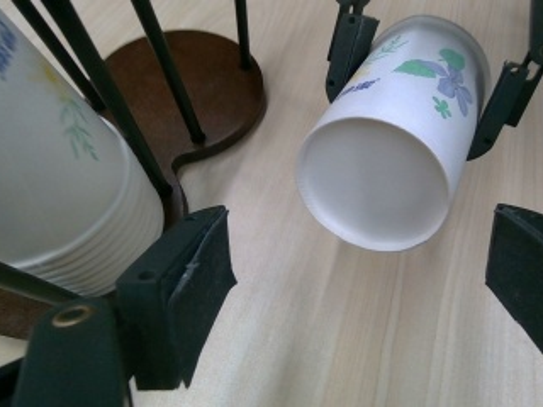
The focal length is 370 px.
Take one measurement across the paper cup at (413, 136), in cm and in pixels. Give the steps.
Physical span ≈ 4.8 cm
Edge pixels: (330, 108), (466, 155)
Span in the image = sqrt((466 - 330)^2 + (155 - 108)^2) = 144 px
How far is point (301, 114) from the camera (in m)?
0.24
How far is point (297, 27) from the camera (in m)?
0.28
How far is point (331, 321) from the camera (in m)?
0.18
